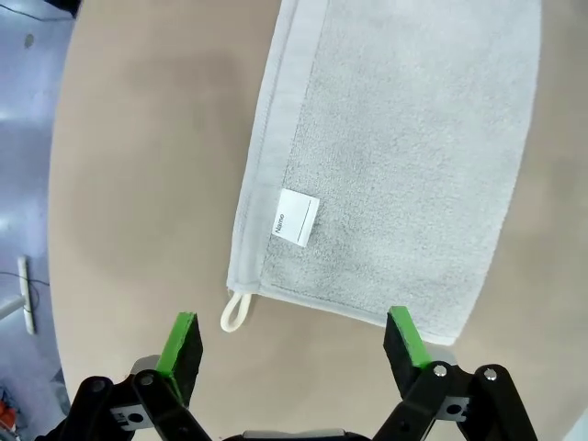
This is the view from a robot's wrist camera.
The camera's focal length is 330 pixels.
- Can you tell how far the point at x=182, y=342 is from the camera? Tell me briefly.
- The camera is separated from the point at x=182, y=342 by 0.114 meters.
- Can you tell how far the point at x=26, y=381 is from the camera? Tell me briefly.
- The camera is separated from the point at x=26, y=381 by 1.641 meters.
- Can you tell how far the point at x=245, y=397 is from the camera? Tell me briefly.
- The camera is separated from the point at x=245, y=397 by 0.259 meters.
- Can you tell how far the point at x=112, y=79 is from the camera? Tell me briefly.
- The camera is separated from the point at x=112, y=79 by 0.206 meters.
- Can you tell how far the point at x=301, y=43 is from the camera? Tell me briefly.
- The camera is separated from the point at x=301, y=43 by 0.186 meters.
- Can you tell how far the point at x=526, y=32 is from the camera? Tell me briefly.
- The camera is separated from the point at x=526, y=32 by 0.160 meters.
